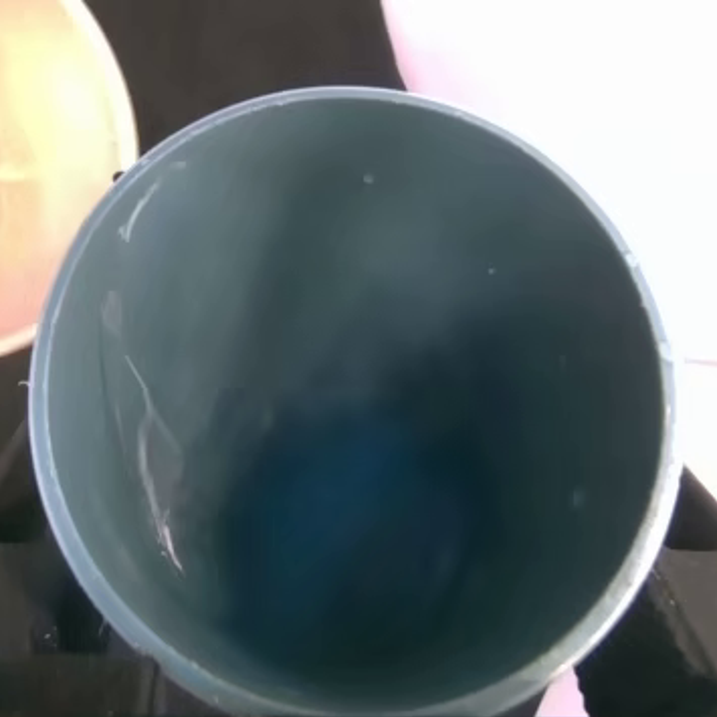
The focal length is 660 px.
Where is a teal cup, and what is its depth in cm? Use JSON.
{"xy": [354, 404], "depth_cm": 12.7}
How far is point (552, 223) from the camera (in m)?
0.08
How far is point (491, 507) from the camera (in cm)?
11.3
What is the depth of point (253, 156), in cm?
9.0
